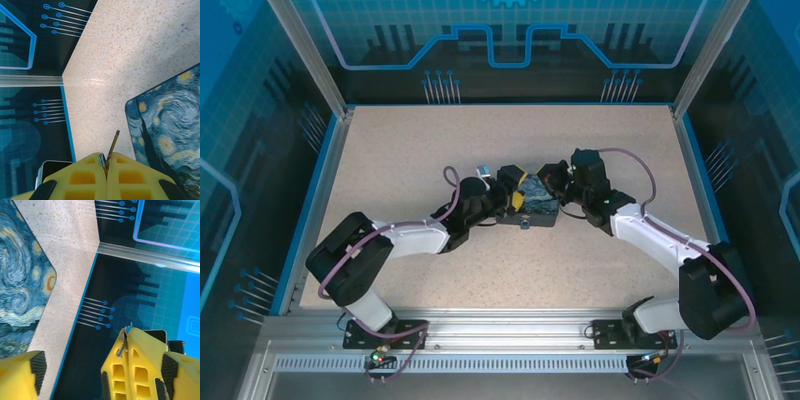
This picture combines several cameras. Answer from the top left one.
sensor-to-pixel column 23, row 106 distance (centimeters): 75.3
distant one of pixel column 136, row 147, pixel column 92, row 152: pixel column 92, row 152
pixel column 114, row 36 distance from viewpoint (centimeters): 39.3
